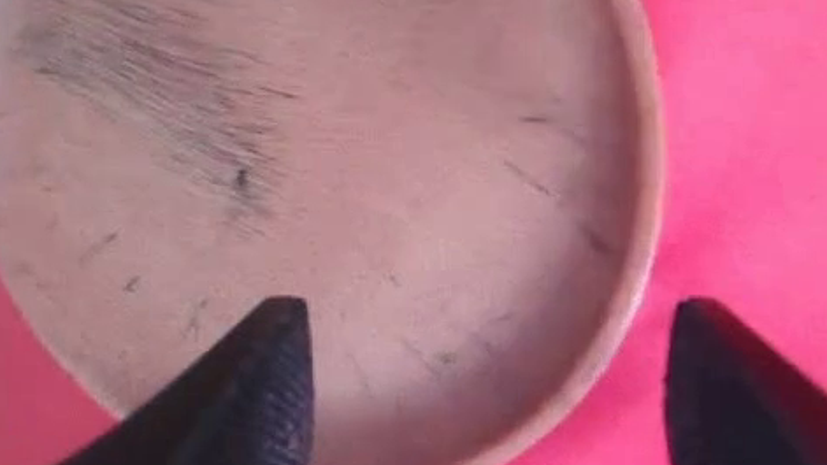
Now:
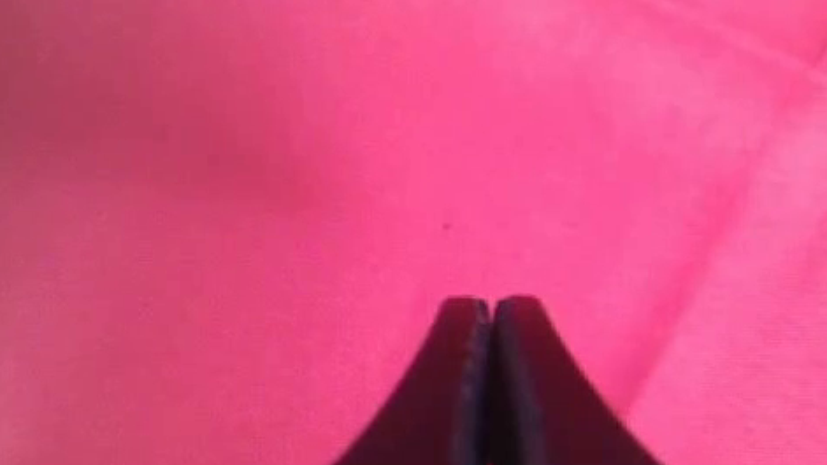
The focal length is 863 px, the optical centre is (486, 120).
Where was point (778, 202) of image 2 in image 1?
out of view
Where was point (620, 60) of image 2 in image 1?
out of view
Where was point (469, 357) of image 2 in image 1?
on the gripper
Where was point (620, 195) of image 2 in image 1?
out of view
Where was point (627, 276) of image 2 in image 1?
out of view
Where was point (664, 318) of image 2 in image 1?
out of view
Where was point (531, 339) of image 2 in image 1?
on the gripper
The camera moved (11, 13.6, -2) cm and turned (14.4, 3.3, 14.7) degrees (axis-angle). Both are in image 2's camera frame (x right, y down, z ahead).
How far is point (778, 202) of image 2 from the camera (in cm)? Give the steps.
Same point in image 1: out of view, so can't triangulate
Estimated depth ~ 14.5 cm
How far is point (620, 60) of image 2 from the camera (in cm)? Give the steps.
Same point in image 1: out of view, so can't triangulate
Estimated depth ~ 15.1 cm
